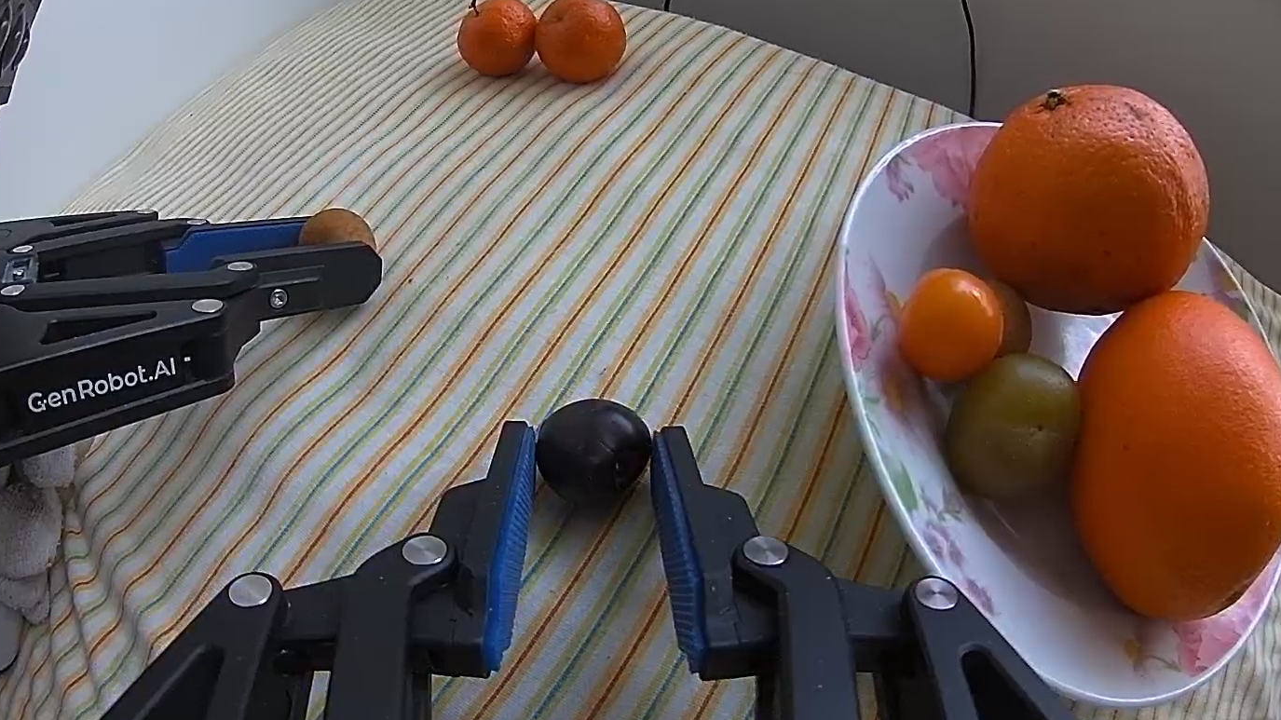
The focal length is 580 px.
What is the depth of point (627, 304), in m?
0.16
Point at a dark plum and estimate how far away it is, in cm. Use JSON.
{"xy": [594, 451], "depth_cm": 11.3}
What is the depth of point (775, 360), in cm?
14.4
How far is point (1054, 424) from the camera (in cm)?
8.7
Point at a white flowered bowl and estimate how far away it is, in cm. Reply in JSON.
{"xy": [891, 379], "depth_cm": 10.9}
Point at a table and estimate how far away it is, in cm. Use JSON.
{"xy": [533, 159], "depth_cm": 20.1}
